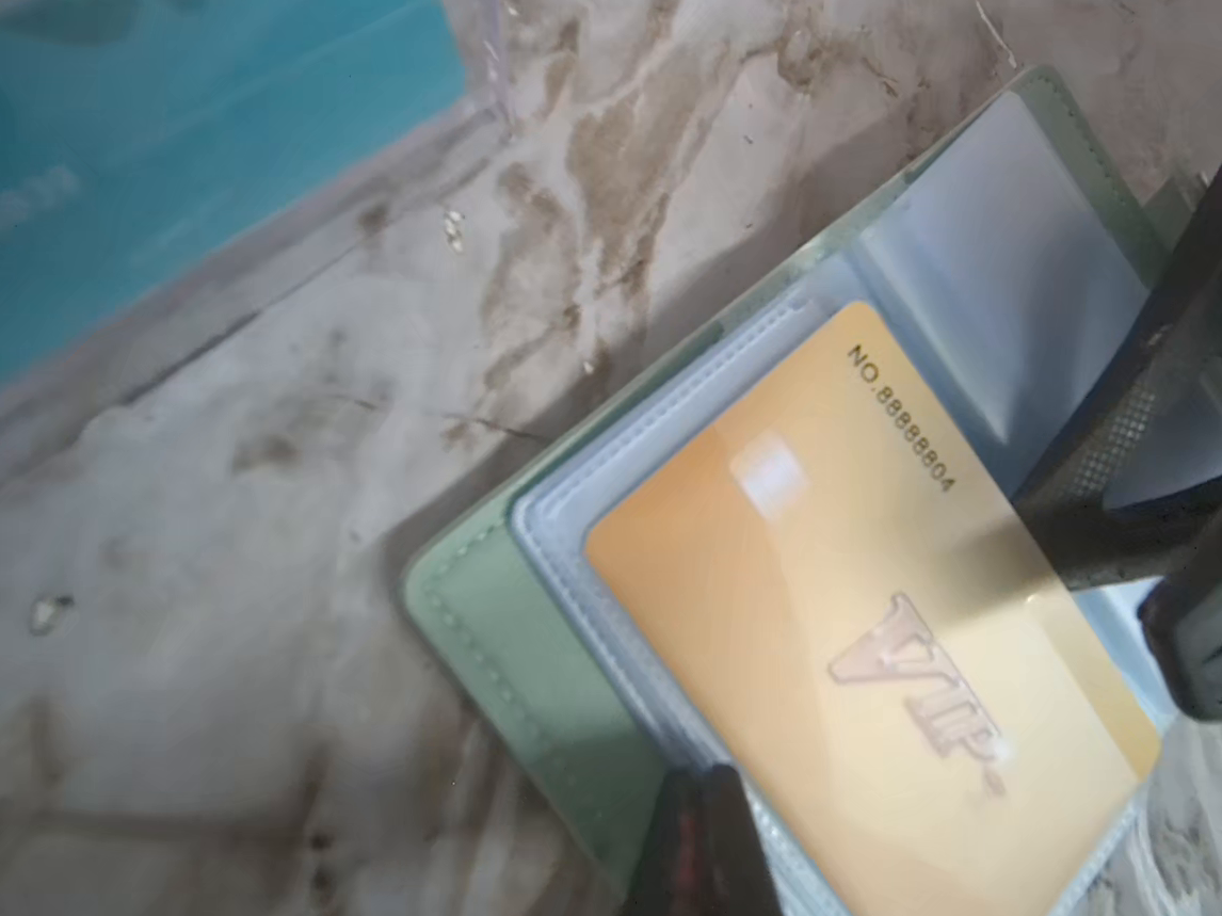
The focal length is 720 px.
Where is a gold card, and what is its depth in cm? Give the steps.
Pixel: (822, 562)
Opposite edges: (718, 418), (1065, 885)
Size in pixels = √((1065 − 718)² + (885 − 418)²) = 582 px
Real size ≈ 8.3 cm
Distance = focal length × real size / size in pixels = 720 × 8.3 / 582 = 10.3 cm
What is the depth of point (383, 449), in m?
0.096
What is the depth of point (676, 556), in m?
0.095
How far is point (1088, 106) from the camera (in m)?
0.188
